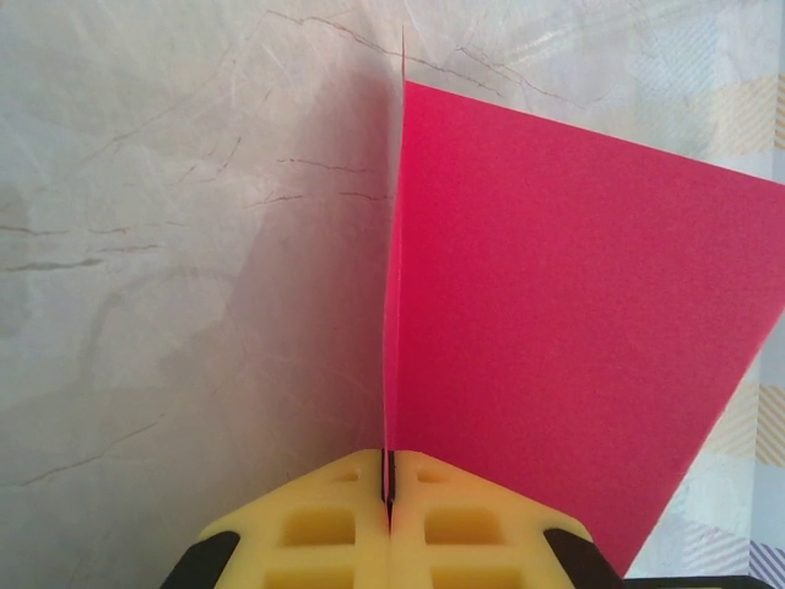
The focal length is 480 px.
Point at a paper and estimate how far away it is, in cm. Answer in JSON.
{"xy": [577, 270], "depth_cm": 10.6}
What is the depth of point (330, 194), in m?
0.093
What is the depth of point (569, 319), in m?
0.108
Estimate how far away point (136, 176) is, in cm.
6.9
